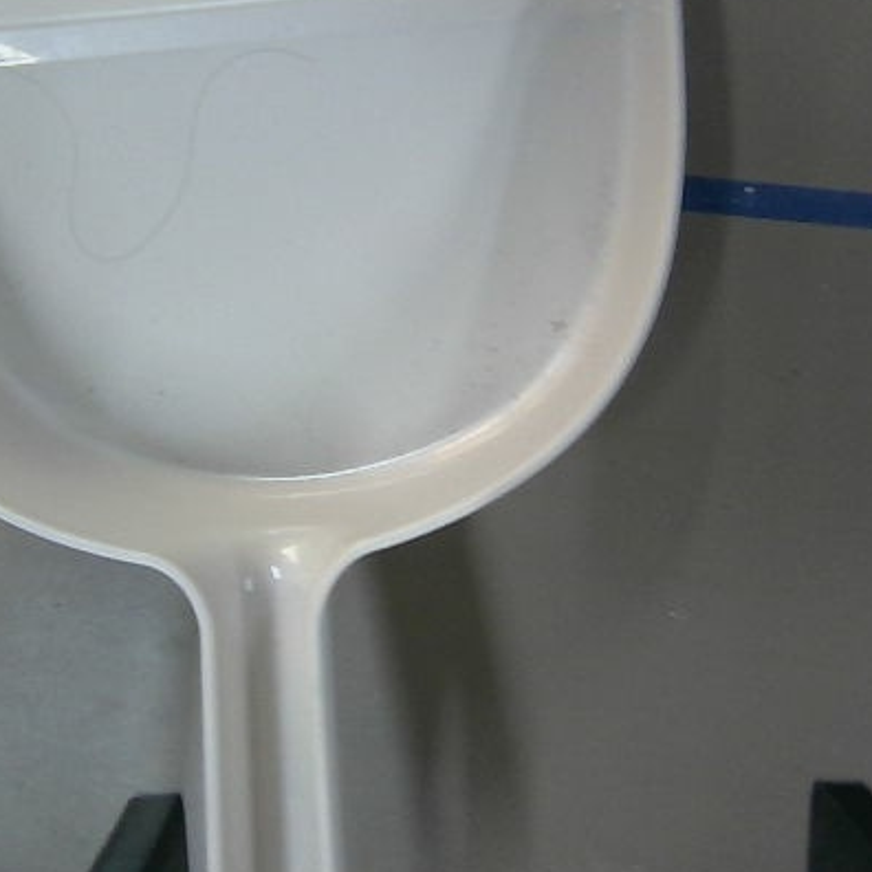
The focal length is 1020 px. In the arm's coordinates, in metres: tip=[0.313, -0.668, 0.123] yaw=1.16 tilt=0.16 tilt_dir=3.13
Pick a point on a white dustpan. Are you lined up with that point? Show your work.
White dustpan: at (241, 265)
Going straight down, the gripper lands at: (487, 664)
Offset right in the picture ≈ -0.065 m
Offset up in the picture ≈ 0.112 m
Picture right, in the arm's axes = (cos(yaw), sin(yaw)) = (cos(1.16), sin(1.16)) = (0.399, 0.917)
Picture up, in the arm's axes = (-sin(yaw), cos(yaw)) = (-0.917, 0.399)
Move = offset right × picture right + offset up × picture up = -0.065 × (0.399, 0.917) + 0.112 × (-0.917, 0.399) = (-0.129, -0.015) m
New position = tip + move = (0.313, -0.668) + (-0.129, -0.015) = (0.184, -0.683) m
Distance to move = √((-0.129)² + (-0.015)²) = 0.130 m
Lined up (within 0.02 m)? 0.130 ≥ 0.02, so no
